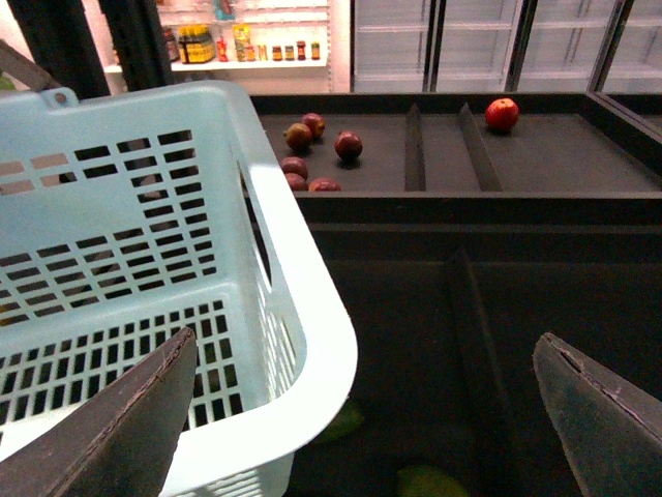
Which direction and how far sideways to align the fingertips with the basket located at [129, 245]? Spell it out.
Left by twenty centimetres.
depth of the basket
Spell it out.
Thirty-eight centimetres.
